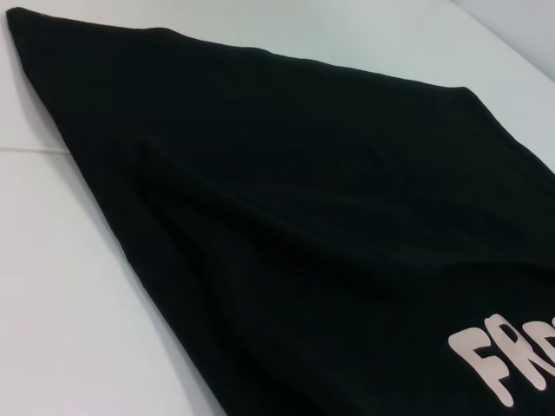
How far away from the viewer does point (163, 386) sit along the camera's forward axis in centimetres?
22.0

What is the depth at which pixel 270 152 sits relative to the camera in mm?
391

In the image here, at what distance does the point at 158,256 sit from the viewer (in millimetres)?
266

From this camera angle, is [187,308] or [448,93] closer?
[187,308]

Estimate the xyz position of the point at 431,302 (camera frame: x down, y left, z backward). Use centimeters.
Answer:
(5.5, -9.6, -31.8)

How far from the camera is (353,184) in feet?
1.32

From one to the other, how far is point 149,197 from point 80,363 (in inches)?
4.25

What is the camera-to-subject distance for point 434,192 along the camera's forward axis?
1.444 feet

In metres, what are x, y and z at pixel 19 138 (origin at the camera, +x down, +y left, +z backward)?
(-0.040, 0.139, -0.295)

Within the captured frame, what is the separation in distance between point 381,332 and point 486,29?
907 millimetres

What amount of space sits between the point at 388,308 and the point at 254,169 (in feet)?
0.43

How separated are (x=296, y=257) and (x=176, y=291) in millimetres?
78

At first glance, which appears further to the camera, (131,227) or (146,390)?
(131,227)

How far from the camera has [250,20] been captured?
567 millimetres

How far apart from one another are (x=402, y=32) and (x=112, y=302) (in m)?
0.67

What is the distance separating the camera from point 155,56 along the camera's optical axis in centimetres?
42.4

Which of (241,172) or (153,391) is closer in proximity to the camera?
(153,391)

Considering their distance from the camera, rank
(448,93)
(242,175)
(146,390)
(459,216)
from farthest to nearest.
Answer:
(448,93), (459,216), (242,175), (146,390)

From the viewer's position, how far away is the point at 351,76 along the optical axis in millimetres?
563

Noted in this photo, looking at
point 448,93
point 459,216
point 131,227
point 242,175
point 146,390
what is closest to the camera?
point 146,390

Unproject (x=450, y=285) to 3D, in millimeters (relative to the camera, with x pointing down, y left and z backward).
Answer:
(48, -115, -340)

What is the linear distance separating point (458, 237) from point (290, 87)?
0.20 metres

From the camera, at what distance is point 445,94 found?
0.64 metres
